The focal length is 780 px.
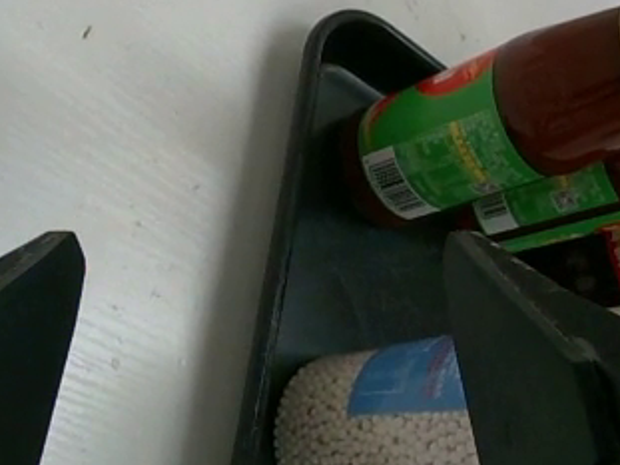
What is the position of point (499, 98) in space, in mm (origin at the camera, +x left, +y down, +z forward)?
(-66, -47, 269)

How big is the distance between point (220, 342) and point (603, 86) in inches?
5.95

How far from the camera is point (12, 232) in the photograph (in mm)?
226

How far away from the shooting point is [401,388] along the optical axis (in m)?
0.236

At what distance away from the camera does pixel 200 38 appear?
0.961 feet

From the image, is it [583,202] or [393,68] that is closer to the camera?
[583,202]

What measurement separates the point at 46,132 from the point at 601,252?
0.272 meters

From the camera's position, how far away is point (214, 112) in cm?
29.0

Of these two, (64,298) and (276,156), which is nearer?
(64,298)

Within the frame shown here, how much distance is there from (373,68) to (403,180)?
70mm

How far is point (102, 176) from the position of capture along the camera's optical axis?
0.251 meters

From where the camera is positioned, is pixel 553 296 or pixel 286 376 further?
pixel 286 376

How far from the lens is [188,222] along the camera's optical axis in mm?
270

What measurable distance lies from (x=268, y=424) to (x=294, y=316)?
4.1 centimetres

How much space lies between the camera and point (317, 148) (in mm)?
323

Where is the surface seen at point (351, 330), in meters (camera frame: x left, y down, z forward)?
(-0.016, 0.038, 0.312)

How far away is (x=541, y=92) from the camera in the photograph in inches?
10.19
